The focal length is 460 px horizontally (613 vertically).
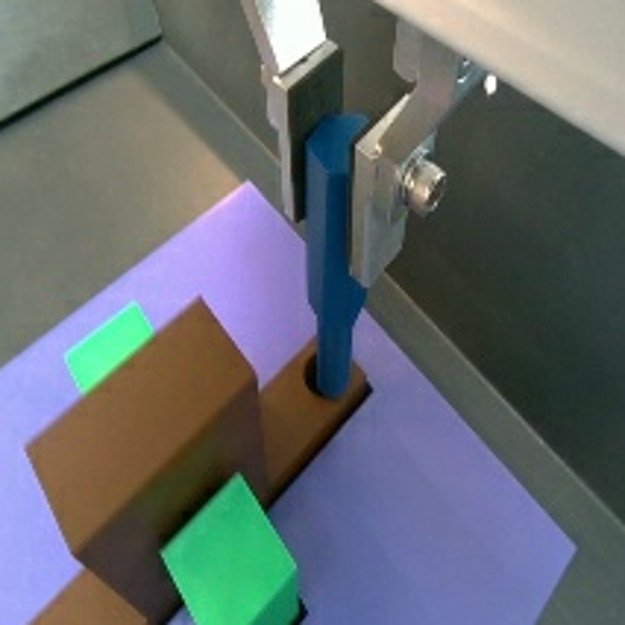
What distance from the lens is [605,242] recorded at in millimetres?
222

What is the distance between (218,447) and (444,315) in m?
0.198

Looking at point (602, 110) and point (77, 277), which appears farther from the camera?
point (77, 277)

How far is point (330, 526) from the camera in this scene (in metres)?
0.195

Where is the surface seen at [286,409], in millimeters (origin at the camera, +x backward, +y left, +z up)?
(-210, 12, -33)

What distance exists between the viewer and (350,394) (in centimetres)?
21.5

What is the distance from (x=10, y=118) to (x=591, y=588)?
49.8 centimetres

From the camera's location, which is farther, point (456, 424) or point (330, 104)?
point (456, 424)

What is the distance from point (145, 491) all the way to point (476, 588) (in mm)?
137

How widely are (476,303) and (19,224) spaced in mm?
332

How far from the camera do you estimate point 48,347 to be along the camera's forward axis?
0.233m

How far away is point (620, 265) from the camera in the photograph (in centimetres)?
22.0

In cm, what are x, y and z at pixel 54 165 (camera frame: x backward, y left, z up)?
(-37.4, 21.1, 9.0)

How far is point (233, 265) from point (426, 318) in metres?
0.134

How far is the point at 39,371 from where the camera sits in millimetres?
227

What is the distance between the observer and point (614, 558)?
24.2cm

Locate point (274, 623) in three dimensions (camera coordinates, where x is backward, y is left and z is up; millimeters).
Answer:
(-154, 13, -80)

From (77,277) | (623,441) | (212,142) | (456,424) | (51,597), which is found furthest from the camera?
(212,142)

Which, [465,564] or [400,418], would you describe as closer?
[465,564]

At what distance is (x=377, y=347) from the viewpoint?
236 millimetres

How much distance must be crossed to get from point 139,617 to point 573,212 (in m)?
0.240

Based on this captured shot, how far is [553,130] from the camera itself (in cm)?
22.7

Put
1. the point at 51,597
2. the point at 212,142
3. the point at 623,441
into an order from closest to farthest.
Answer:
the point at 51,597 < the point at 623,441 < the point at 212,142
